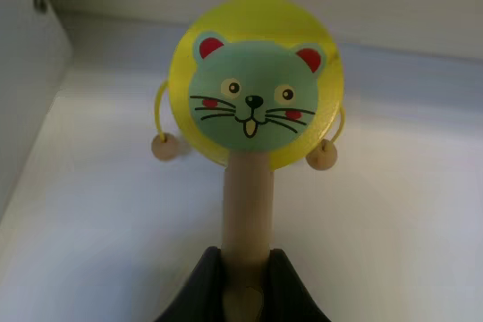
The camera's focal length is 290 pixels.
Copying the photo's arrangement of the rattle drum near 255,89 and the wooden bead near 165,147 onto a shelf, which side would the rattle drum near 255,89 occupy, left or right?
Right
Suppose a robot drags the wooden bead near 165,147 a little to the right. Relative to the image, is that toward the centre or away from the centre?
Toward the centre
